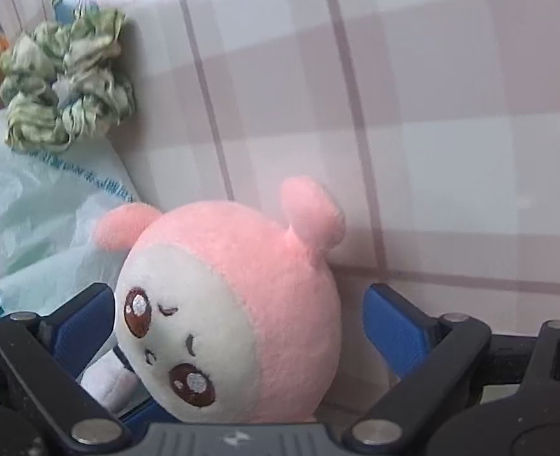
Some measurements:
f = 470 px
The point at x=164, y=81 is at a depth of 0.192 m.
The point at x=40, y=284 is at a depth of 0.216 m.
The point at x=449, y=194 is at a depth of 0.136 m.
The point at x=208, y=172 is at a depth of 0.198 m.
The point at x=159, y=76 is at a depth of 0.193 m.
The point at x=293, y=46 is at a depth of 0.148 m.
